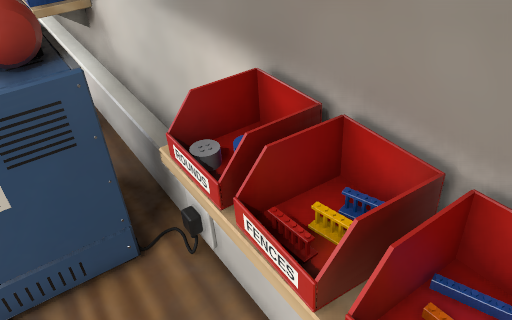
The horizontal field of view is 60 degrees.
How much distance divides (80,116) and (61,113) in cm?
2.5

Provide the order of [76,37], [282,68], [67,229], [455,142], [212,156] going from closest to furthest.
[455,142] → [212,156] → [282,68] → [67,229] → [76,37]

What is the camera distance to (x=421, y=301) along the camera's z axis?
309 mm

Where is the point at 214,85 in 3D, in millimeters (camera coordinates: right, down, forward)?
(-44, -79, 465)

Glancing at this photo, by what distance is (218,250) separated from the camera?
0.749 metres

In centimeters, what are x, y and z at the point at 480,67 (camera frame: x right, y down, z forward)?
(14.3, -5.9, 28.0)

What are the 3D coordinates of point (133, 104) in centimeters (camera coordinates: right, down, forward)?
(-27.5, -12.5, 98.7)

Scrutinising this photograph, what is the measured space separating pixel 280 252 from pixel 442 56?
178 millimetres

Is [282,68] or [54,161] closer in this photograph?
[282,68]

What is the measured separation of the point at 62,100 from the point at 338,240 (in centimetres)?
40.9

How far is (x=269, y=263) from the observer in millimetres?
349

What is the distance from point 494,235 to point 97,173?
1.734ft

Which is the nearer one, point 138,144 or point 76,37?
point 138,144

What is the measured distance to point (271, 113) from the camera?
1.627 feet

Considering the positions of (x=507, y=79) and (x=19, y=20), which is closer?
(x=507, y=79)

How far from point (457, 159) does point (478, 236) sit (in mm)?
56

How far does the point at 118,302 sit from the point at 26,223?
0.630 feet

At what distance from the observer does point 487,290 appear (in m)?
0.313

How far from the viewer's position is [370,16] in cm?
34.1

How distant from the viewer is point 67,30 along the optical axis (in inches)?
57.21

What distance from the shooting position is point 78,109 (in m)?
0.588

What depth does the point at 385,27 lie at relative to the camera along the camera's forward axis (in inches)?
13.09

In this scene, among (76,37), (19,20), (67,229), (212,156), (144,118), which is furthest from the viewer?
(76,37)
